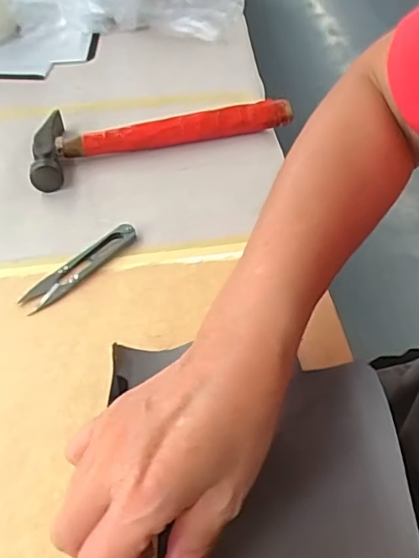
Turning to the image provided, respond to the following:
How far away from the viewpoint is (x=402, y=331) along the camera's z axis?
1340 mm

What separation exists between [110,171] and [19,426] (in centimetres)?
24.8

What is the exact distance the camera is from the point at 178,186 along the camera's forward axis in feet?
1.541

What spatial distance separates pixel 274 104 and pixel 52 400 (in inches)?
13.39

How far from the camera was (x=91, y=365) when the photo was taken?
1.155 ft

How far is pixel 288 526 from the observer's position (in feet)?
0.946

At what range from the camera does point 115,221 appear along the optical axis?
1.462 feet

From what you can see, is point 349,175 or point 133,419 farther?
point 349,175

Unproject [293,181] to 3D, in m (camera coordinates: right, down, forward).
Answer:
(0.051, -0.059, 0.321)

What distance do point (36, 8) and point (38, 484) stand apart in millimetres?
637

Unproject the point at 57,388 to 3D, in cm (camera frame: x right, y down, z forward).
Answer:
(-9.8, 7.1, 34.2)

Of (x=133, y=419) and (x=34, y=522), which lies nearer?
(x=133, y=419)

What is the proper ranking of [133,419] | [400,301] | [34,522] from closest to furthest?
[133,419] → [34,522] → [400,301]

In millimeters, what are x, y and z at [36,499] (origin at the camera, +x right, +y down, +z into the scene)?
(-98, 125, 298)

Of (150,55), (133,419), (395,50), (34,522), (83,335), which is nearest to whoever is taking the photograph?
(133,419)

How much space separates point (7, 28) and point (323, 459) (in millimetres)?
621

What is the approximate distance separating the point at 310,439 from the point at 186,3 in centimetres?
53.5

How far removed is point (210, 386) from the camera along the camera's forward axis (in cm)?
24.7

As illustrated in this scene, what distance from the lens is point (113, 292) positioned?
0.393 meters

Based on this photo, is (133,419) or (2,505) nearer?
(133,419)

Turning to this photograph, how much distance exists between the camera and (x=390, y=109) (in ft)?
1.099

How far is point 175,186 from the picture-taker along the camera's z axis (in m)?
0.469

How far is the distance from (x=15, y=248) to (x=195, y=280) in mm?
154
